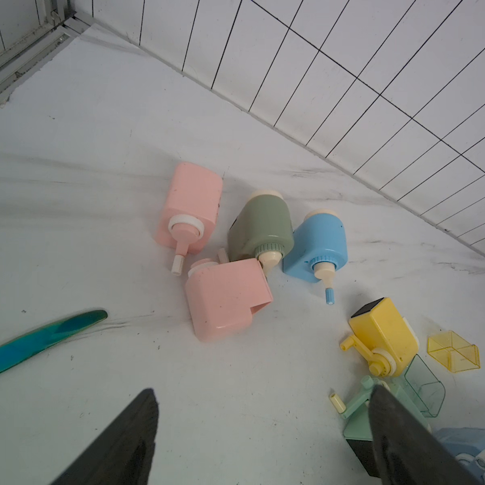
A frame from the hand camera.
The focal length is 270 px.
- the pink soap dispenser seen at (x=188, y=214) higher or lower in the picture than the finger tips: higher
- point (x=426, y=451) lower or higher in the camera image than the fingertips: lower
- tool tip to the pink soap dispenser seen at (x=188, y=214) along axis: 18.3 cm
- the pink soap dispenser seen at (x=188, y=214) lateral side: left
